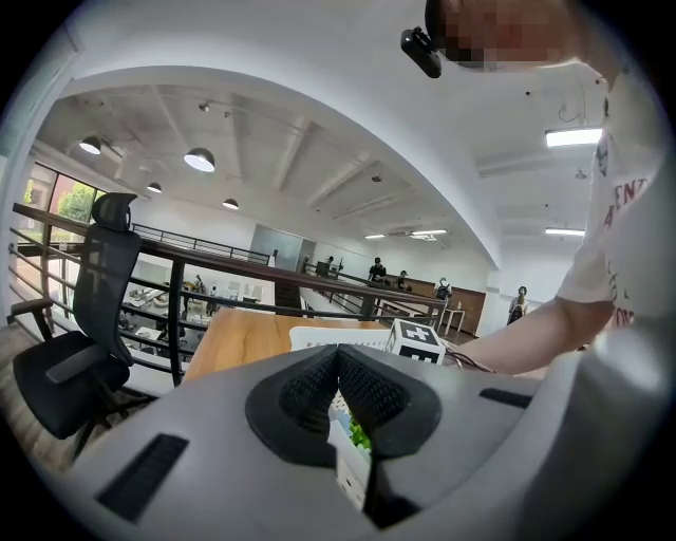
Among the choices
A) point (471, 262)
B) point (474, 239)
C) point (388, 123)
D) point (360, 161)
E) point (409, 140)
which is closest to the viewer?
point (388, 123)

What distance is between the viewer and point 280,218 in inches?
225.32

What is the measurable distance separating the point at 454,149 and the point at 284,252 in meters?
5.855

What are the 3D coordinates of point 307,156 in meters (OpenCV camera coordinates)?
(-0.706, -2.842, 3.556)

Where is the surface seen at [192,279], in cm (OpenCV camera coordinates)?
(-477.3, 38.2, 427.4)

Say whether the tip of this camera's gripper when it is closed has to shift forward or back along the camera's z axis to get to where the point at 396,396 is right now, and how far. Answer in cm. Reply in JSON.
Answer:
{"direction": "back", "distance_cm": 5.5}

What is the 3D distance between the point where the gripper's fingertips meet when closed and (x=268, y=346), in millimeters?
517

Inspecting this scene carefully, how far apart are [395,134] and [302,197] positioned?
520.0 centimetres

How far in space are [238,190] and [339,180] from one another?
12.315 feet

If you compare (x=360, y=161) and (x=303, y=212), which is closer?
(x=360, y=161)

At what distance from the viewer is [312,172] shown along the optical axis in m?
4.205

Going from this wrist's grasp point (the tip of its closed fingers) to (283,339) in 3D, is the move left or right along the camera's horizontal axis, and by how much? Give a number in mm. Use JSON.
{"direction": "left", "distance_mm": 213}

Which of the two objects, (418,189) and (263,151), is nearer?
(418,189)

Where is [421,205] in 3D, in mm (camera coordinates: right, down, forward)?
(2427, -1764, 3996)

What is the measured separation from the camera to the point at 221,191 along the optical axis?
15.331 feet

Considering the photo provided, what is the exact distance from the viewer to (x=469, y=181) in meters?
1.970

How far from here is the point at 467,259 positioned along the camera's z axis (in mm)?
4271

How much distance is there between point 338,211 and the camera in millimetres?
5962

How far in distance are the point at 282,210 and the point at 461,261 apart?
6.548 meters

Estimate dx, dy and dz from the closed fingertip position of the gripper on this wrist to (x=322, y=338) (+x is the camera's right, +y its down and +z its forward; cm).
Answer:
(-3.0, 6.5, 14.3)

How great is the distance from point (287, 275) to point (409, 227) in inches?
213.58

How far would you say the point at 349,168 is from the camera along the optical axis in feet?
12.037

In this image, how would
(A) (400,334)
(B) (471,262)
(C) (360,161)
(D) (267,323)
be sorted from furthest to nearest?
(B) (471,262)
(C) (360,161)
(D) (267,323)
(A) (400,334)

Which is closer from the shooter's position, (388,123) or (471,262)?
(388,123)

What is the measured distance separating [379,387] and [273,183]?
6.377 m

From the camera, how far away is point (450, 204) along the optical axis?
1596 millimetres

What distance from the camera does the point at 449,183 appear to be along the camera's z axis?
160.5cm
